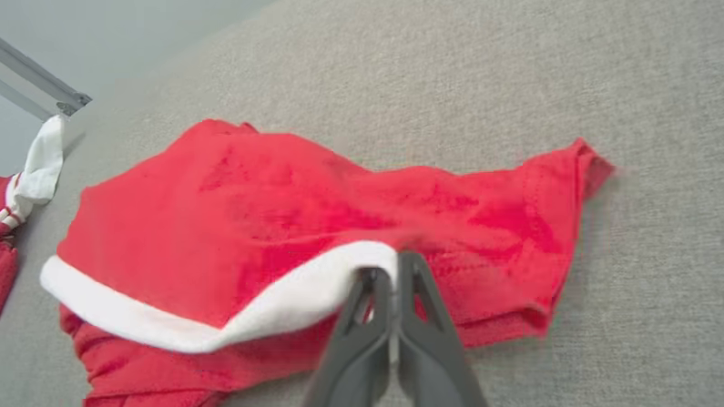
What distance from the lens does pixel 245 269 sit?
0.517 feet

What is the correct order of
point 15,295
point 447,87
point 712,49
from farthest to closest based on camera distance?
point 15,295
point 447,87
point 712,49

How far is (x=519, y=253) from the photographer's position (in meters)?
0.164

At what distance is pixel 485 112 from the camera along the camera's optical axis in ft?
0.727

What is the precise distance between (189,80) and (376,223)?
0.339 meters

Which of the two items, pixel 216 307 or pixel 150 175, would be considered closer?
pixel 216 307

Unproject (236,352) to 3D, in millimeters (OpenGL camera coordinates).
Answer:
(-50, -60, -177)

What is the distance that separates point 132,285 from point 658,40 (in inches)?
9.83

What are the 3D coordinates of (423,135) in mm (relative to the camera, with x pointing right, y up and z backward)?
(32, 35, -235)

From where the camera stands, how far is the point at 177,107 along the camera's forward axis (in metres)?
0.414

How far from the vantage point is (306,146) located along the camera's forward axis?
18.3cm

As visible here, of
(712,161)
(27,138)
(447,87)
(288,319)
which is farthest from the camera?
(27,138)

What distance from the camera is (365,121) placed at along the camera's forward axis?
0.264 m

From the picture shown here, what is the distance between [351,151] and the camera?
258 millimetres

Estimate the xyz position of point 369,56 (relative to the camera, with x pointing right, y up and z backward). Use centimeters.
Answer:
(0.5, 9.3, -29.4)

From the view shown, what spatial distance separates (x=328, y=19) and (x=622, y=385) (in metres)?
0.313

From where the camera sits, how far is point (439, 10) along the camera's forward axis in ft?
0.927

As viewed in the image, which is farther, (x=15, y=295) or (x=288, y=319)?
(x=15, y=295)

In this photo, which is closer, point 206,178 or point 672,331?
point 672,331

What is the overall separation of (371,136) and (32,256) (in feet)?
1.220

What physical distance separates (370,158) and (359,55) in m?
0.090

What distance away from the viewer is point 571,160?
16.3 cm

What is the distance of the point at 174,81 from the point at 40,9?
695 mm
